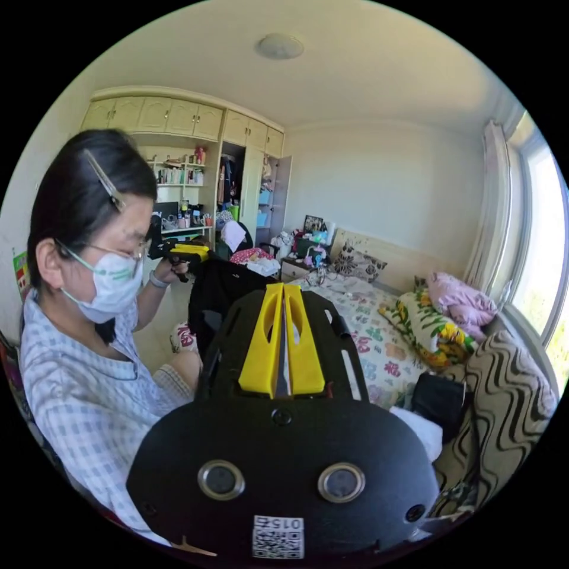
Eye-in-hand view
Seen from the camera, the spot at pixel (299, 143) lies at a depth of 2.2 m.
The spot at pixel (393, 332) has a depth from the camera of 1.2 m.
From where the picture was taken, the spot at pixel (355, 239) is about 2.1 m away.
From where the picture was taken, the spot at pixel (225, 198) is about 2.3 m away.
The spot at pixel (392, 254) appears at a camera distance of 1.8 m.
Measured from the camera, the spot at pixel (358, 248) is 2.1 m away.
